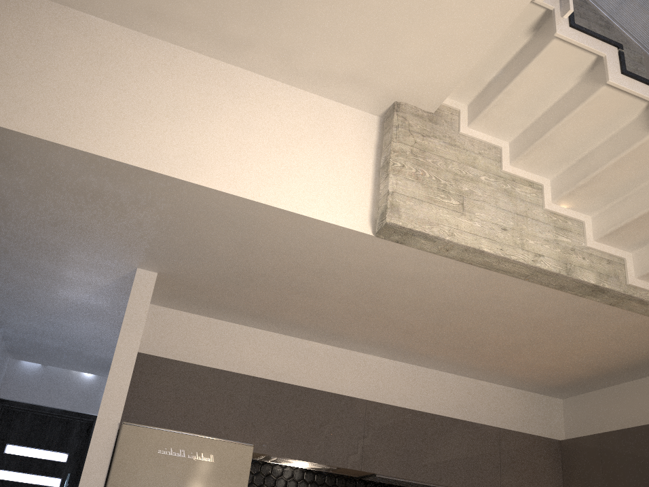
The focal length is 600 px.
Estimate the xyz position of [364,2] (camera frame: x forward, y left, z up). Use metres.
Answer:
(2.98, -0.20, 1.17)

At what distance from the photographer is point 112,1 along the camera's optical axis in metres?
3.14

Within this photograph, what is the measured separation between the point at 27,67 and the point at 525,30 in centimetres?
252

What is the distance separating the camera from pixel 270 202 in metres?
3.16

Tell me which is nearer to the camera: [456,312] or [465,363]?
[456,312]

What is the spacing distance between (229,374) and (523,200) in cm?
230

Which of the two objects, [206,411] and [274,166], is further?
[206,411]

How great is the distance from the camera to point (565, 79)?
323 centimetres

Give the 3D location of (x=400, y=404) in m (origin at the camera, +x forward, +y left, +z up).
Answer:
(5.04, -0.65, -1.36)

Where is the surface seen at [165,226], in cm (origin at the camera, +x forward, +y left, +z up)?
(348, 92, 10)

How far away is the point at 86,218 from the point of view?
349 centimetres

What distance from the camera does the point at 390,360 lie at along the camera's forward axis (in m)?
5.18

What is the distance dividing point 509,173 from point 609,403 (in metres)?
2.70

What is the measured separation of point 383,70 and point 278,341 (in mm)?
2409

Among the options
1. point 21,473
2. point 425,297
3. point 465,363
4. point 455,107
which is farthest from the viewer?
point 21,473

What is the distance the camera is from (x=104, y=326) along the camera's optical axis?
17.1 feet

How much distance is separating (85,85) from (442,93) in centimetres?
192

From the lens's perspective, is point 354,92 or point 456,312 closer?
point 354,92

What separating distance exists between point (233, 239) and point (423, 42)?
1499mm

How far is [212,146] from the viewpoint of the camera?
317 cm

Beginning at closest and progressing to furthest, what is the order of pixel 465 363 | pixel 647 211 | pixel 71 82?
pixel 71 82 < pixel 647 211 < pixel 465 363

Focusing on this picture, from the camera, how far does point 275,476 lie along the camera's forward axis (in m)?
4.40

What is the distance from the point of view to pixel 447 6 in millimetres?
2955
